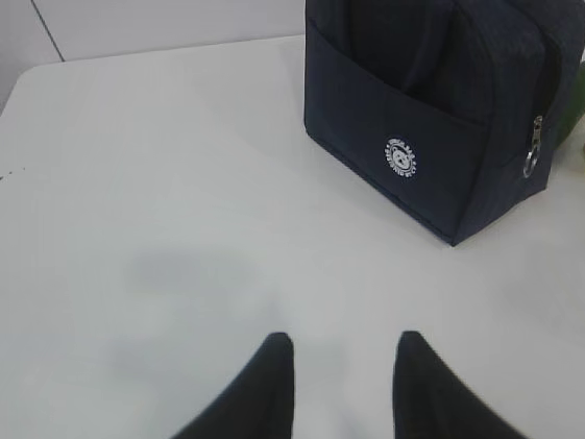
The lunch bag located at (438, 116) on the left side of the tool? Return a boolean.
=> False
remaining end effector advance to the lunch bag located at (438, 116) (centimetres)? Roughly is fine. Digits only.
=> 27
